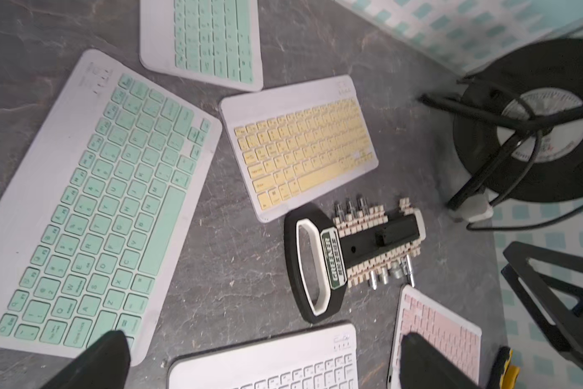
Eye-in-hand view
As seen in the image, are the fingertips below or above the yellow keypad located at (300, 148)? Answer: Below.
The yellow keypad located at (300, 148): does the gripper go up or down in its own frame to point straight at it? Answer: Down.
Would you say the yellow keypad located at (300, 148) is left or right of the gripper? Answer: right
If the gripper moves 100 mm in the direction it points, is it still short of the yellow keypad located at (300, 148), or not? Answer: Yes.
